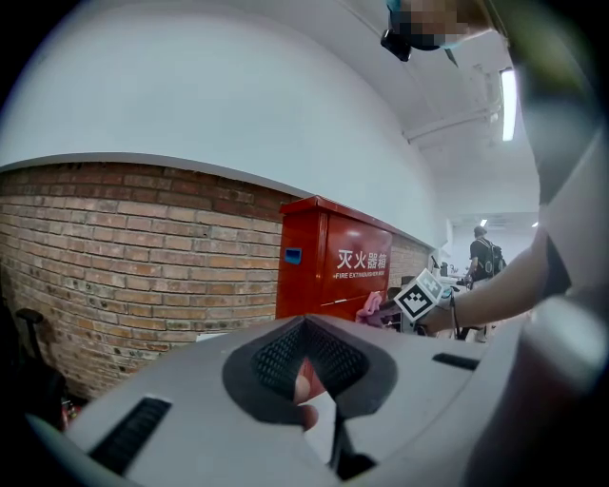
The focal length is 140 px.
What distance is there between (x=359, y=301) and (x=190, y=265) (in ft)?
2.036

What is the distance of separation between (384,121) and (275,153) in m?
1.503

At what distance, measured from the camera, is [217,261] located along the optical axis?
0.549 meters

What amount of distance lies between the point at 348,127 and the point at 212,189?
928 mm

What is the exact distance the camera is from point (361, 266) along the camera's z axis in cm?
35.6

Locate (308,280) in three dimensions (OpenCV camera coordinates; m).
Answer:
(0.010, 0.073, 0.293)

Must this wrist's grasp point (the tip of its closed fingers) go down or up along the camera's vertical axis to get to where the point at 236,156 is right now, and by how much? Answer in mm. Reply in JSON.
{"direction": "up", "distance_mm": 377}

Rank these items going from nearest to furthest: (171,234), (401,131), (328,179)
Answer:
(171,234) < (328,179) < (401,131)

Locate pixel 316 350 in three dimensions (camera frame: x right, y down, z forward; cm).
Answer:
(0.9, 7.7, 9.0)

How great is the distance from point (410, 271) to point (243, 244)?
6.941ft

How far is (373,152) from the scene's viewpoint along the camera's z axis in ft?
3.124

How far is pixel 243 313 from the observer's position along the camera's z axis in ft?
1.978

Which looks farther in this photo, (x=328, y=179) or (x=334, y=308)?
(x=328, y=179)

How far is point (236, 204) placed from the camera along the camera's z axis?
0.587 meters

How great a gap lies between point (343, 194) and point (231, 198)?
1.880 feet

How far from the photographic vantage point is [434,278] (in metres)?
0.245

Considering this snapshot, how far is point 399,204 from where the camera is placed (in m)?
1.186

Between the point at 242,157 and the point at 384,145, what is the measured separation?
4.306 feet

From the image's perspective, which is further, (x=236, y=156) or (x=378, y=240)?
(x=236, y=156)

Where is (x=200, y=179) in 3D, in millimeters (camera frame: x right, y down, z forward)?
(-431, -274, 496)

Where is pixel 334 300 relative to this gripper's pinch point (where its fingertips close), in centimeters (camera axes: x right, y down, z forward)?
(6.2, 7.2, 20.1)

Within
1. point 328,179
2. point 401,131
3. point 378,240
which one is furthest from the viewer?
point 401,131

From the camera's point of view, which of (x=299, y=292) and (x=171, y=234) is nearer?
(x=299, y=292)

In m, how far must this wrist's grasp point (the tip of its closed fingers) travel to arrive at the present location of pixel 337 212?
0.232

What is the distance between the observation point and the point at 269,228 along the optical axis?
674 mm

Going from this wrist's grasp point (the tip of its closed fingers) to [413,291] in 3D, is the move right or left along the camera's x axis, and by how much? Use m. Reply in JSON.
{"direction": "right", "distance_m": 0.207}

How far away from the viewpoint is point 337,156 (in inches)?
28.76
